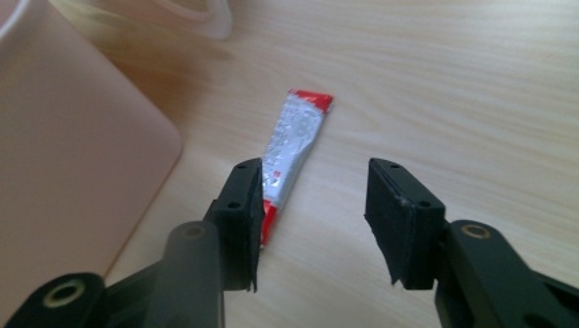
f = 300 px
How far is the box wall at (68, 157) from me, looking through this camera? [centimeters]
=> 14.4
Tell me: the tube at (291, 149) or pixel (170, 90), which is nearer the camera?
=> tube at (291, 149)
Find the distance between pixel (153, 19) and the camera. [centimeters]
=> 27.3
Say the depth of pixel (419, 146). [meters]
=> 0.196
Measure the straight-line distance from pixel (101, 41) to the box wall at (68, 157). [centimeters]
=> 21.2
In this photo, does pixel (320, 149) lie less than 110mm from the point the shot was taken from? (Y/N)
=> N.
